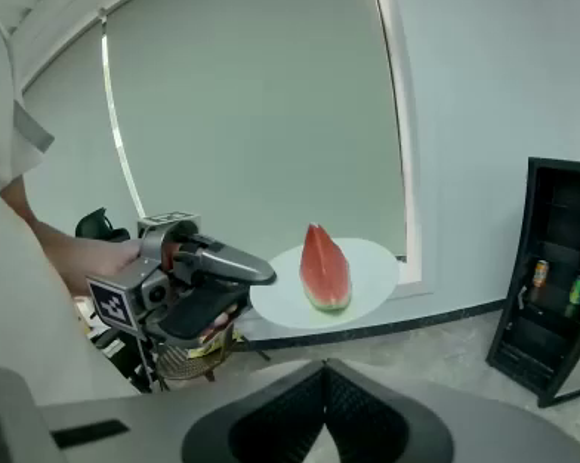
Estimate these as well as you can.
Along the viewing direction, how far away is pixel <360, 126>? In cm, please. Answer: Roughly 108.2 cm from the viewpoint.
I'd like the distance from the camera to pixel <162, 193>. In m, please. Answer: Its depth is about 1.388 m.
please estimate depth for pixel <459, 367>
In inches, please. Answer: Maybe 34.4 in.
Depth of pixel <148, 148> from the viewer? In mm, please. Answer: The depth is 1320 mm.
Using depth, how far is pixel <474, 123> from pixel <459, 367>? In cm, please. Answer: I get 133.3 cm.
